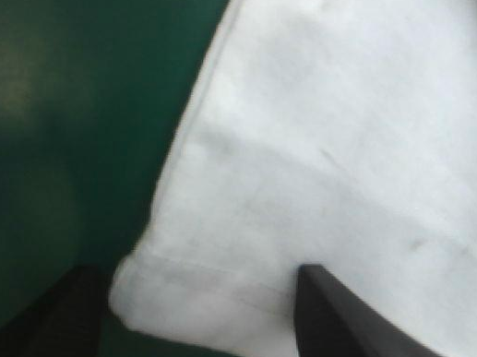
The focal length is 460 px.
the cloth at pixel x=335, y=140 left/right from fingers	Right 0.030 metres.
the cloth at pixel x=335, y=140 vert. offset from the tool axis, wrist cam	Up 0.043 metres.
